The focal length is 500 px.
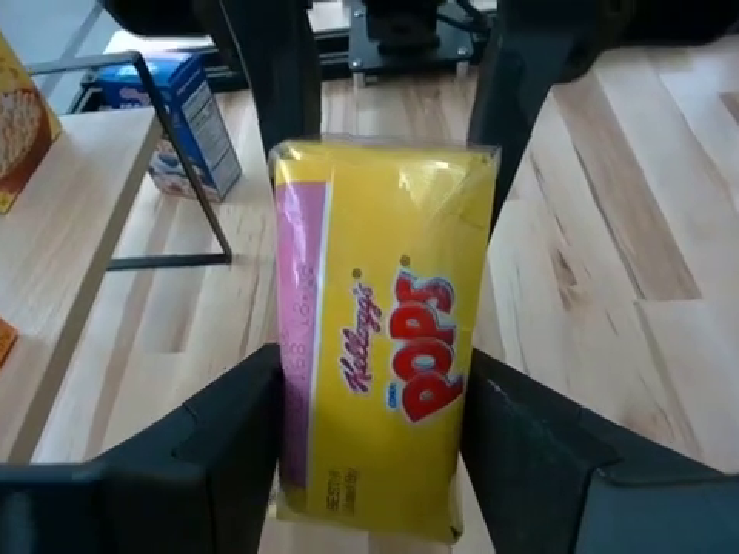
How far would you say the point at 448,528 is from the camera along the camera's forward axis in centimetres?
9.5

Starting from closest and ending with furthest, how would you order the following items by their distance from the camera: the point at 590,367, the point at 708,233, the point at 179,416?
1. the point at 179,416
2. the point at 590,367
3. the point at 708,233

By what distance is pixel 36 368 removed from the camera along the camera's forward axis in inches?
7.22

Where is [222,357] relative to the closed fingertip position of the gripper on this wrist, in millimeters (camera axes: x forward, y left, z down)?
(239, 106, 38)

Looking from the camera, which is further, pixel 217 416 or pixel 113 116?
pixel 113 116

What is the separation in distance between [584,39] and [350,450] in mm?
110

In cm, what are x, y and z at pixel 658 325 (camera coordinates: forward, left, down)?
(33.8, -18.6, 3.2)

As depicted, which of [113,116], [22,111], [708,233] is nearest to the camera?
[22,111]

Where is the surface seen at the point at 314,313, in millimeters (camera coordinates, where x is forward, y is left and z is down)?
(89, 10, 6)

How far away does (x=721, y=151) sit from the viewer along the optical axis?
428 millimetres

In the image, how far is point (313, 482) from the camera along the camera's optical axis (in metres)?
0.093

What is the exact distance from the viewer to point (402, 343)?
0.088 m

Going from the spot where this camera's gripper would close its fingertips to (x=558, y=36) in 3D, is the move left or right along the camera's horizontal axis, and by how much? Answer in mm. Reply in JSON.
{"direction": "right", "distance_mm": 39}

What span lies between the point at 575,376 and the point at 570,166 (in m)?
0.195

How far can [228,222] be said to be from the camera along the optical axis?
431 millimetres

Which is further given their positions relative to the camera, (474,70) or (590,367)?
(474,70)

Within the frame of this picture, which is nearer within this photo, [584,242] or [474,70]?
[584,242]

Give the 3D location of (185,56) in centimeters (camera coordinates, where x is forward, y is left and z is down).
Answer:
(36.6, 13.9, -16.7)

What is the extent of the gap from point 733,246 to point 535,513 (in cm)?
38.0

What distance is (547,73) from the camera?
4.41 inches

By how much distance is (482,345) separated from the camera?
1.114 ft

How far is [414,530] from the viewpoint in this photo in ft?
0.308

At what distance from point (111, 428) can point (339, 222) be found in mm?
311

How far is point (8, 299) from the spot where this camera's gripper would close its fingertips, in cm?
18.7

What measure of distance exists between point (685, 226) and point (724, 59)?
0.760 ft

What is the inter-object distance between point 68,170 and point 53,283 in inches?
3.24

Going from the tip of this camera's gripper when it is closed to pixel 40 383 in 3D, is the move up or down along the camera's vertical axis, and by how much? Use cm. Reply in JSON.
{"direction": "down", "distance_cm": 2.1}
